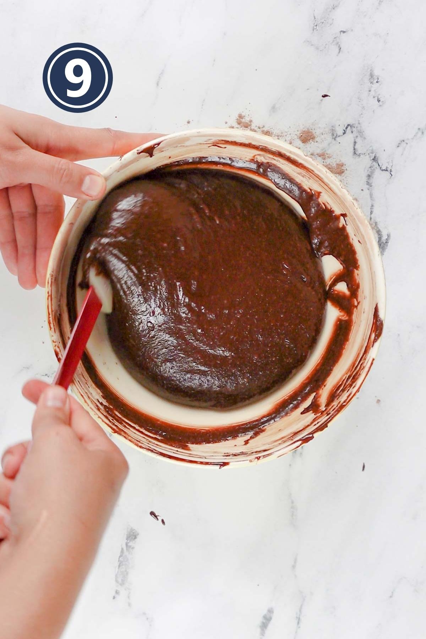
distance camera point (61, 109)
561 mm
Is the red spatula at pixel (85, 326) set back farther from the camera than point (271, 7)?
no
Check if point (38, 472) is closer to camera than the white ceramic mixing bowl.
yes
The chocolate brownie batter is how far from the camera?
472 mm
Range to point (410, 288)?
555 mm
